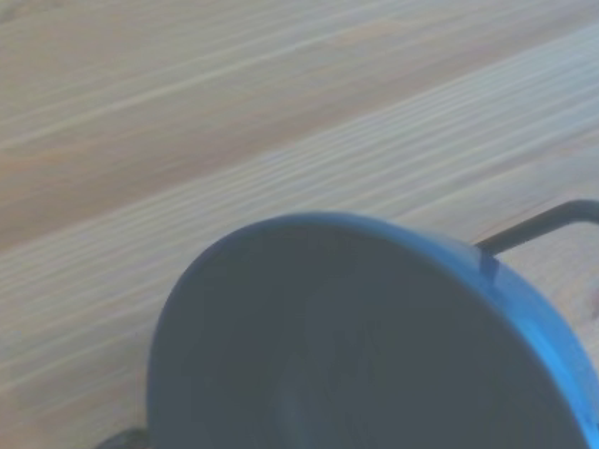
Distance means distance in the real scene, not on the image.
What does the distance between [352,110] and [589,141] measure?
0.309 feet

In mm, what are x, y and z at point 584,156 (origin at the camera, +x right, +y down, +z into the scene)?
(109, -26, 340)

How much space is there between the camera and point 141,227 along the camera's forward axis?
29.7cm

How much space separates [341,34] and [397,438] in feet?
0.518

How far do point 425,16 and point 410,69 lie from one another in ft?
0.087

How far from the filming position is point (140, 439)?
26.8cm

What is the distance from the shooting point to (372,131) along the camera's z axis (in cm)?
32.8

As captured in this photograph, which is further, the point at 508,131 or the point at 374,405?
the point at 508,131

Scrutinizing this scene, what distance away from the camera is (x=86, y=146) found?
0.304m

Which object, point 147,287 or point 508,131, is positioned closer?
point 147,287

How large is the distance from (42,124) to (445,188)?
5.75 inches

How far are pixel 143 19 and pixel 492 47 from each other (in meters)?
0.138

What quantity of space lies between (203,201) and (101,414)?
3.13 inches

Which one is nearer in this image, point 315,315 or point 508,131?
point 315,315

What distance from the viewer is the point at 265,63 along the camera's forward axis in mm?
331

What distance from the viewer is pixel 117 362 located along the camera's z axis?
0.278m

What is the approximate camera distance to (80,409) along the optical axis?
0.889 ft

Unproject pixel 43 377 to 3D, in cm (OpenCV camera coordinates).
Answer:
(-7.9, 4.7, 27.3)

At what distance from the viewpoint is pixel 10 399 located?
26.8 cm

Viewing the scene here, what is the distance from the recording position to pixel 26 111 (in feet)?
1.002

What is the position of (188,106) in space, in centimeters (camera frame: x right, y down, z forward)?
(-4.0, -4.3, 31.8)
